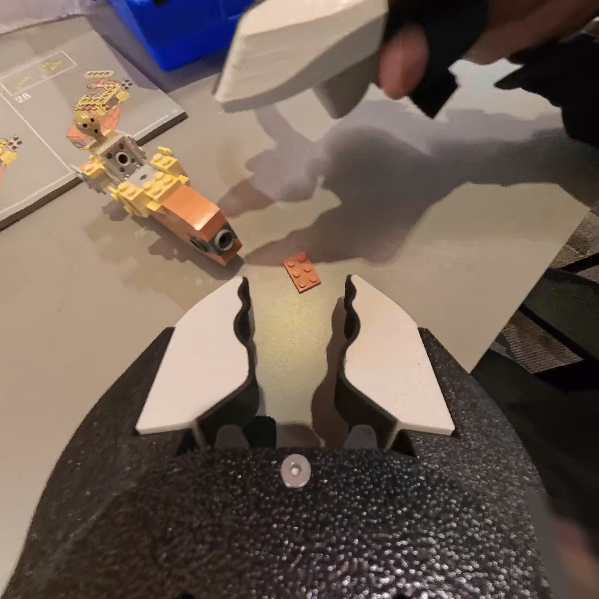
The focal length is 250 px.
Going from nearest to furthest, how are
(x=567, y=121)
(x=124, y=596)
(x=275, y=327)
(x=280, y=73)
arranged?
(x=124, y=596) < (x=280, y=73) < (x=275, y=327) < (x=567, y=121)

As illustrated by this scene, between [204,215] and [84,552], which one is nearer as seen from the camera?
[84,552]

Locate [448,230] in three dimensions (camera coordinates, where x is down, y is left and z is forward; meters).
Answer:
(-0.050, -0.109, 0.184)

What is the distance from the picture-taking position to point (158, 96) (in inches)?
7.96

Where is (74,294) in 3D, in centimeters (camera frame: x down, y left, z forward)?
(-0.3, 14.0, 15.6)

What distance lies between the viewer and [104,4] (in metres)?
0.237

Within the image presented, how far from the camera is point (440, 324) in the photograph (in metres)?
0.163

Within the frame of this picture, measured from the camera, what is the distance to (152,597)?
0.117 ft

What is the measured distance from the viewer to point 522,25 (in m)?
0.105

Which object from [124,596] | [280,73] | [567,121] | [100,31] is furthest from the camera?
[100,31]

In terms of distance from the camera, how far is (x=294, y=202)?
0.184 m

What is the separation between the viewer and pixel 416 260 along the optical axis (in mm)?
175

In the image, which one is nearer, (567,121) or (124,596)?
(124,596)

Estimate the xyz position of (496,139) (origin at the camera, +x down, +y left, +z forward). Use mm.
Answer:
(-134, -166, 211)

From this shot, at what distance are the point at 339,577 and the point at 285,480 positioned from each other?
0.051 ft

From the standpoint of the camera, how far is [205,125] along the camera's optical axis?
0.200m

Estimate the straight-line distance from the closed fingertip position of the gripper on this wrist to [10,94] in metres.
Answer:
0.274

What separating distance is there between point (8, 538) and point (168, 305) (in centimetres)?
13.0

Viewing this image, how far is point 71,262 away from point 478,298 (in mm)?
268

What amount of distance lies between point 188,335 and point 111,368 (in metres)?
0.095

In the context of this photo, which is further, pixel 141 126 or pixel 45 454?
pixel 141 126

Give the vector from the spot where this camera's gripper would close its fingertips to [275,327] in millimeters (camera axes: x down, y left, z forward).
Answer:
(28, 15, 14)

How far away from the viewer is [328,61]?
7.8 centimetres

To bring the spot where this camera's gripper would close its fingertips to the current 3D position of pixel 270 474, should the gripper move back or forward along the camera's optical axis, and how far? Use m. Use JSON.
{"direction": "back", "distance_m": 0.094}

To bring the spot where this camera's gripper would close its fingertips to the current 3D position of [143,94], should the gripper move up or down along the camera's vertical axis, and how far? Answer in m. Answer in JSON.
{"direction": "up", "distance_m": 0.155}

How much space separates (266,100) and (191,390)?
97 millimetres

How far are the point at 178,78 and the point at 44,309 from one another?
0.210 metres
